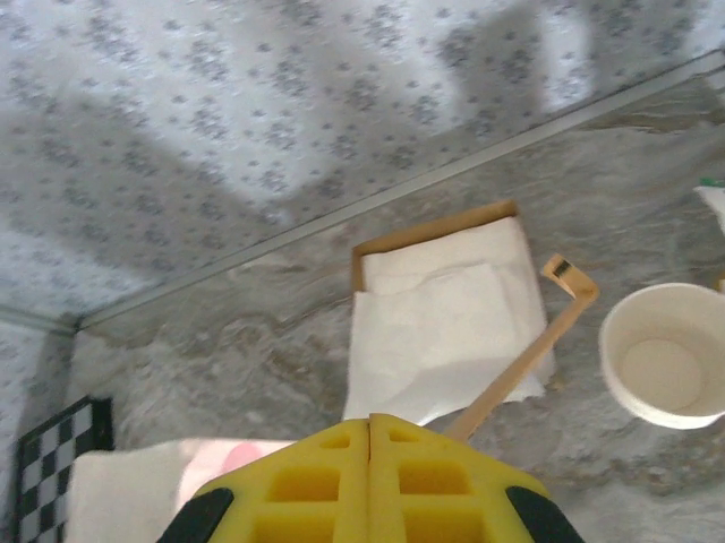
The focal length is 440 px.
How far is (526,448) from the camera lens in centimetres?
46.1

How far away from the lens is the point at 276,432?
1.967 feet

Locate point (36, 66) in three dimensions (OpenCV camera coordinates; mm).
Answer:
(-322, -203, 432)

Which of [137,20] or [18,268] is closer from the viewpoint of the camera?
[137,20]

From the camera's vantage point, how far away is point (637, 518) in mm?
401

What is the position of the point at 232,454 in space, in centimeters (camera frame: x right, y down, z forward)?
(-9.4, 13.1, 31.6)

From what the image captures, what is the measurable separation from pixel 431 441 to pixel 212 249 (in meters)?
0.740

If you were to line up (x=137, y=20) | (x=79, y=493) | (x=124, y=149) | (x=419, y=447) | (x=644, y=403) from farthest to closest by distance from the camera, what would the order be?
(x=124, y=149), (x=137, y=20), (x=79, y=493), (x=644, y=403), (x=419, y=447)

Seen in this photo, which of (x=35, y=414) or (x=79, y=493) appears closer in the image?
(x=79, y=493)

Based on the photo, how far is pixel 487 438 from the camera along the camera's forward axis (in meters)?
0.481

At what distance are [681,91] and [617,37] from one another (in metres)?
0.106

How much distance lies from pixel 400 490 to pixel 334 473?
0.035 feet

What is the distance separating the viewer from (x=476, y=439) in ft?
1.595

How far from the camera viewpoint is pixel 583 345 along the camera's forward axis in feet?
1.545

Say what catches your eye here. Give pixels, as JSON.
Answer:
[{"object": "thin wooden stick", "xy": [527, 358]}]

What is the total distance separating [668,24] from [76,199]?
2.532 feet

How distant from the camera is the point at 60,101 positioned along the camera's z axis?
0.469 metres

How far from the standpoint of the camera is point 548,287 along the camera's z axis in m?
0.503
